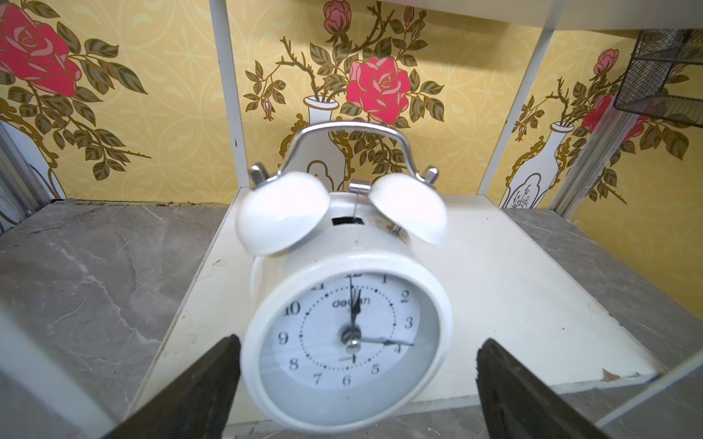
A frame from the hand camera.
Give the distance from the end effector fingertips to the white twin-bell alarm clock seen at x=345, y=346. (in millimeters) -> 5 mm
